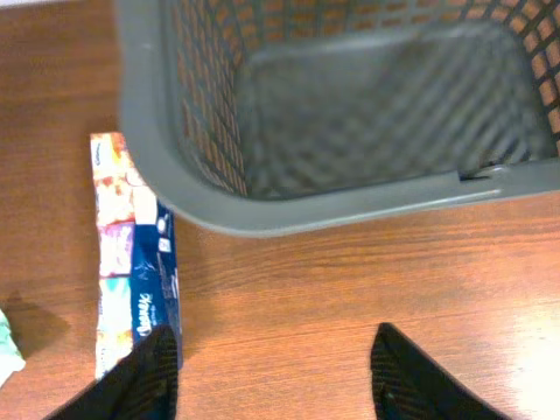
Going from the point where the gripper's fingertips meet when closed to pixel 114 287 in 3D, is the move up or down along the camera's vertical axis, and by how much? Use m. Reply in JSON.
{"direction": "down", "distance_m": 0.044}

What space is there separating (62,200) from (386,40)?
1.468 feet

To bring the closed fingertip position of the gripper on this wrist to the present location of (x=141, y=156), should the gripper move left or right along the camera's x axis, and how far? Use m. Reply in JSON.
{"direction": "left", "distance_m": 0.065}

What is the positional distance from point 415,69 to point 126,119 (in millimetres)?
395

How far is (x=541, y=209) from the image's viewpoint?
45.0 centimetres

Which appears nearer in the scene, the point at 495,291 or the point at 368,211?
the point at 368,211

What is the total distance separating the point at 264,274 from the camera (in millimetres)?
443

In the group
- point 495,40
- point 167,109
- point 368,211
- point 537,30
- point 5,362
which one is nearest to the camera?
point 368,211

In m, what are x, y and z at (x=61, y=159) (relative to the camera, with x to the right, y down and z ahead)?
(-0.274, -0.064, 0.480)

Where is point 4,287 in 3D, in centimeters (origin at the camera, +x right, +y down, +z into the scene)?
(-32.2, 9.1, 44.8)

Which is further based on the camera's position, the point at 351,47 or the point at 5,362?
the point at 351,47

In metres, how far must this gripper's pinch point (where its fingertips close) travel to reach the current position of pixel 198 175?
0.106

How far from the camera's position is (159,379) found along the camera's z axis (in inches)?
2.82

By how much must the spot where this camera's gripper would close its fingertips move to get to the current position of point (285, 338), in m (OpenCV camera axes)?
(0.005, 0.112, 0.332)

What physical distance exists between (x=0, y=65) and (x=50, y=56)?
67 millimetres

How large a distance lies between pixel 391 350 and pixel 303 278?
36.9 centimetres

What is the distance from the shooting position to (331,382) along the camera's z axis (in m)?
0.416

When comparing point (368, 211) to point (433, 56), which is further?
point (433, 56)

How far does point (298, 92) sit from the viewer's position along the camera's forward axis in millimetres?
459

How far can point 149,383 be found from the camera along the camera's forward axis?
6.8 cm

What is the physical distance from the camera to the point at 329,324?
0.429 meters

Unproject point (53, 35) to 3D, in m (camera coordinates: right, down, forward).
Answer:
(-0.308, -0.237, 0.520)

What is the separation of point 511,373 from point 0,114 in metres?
0.697

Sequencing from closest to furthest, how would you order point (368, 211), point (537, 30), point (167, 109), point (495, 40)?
point (368, 211), point (167, 109), point (537, 30), point (495, 40)

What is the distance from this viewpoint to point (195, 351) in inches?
16.80

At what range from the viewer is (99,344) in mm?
380

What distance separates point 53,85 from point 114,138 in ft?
0.536
